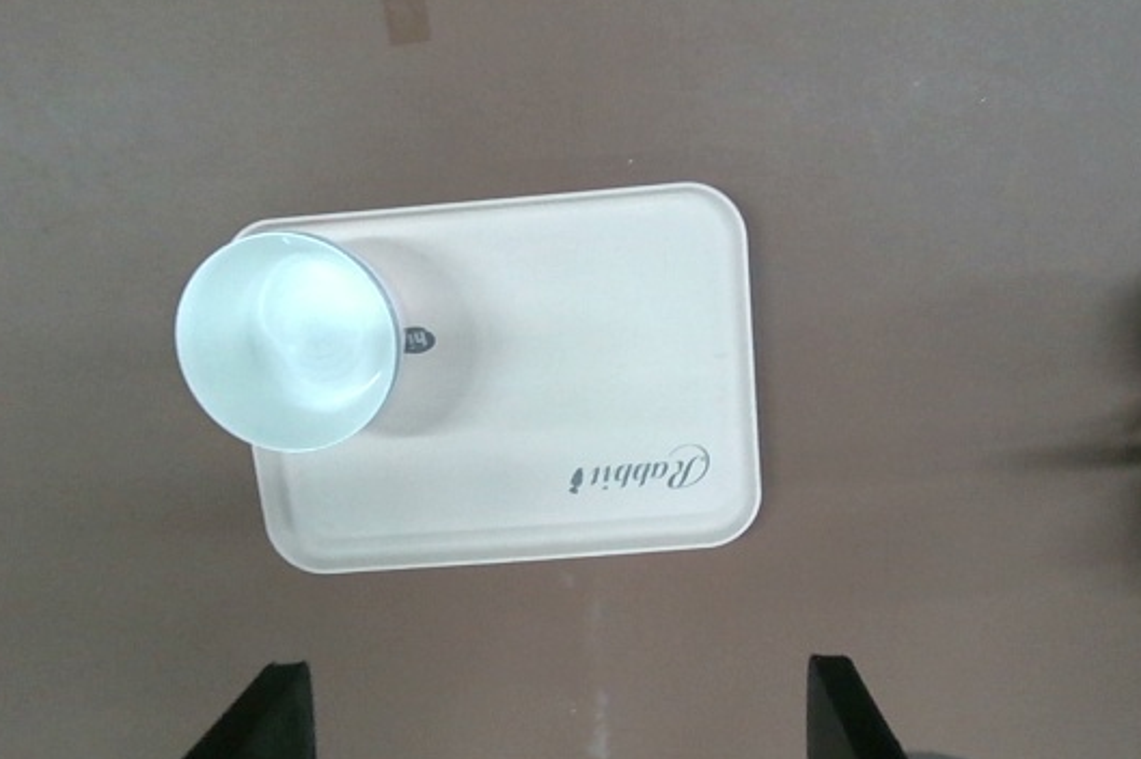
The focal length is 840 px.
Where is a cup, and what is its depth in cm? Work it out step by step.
Location: (292, 339)
Endpoints: (208, 259), (369, 421)
Apparent size = √((369 − 208)² + (421 − 259)²) = 228 px
True size ≈ 12.0 cm
Depth = focal length × true size / apparent size = 840 × 12.0 / 228 = 44.2 cm
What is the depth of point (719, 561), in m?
0.53
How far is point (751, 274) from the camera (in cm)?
49.0
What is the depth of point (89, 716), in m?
0.56
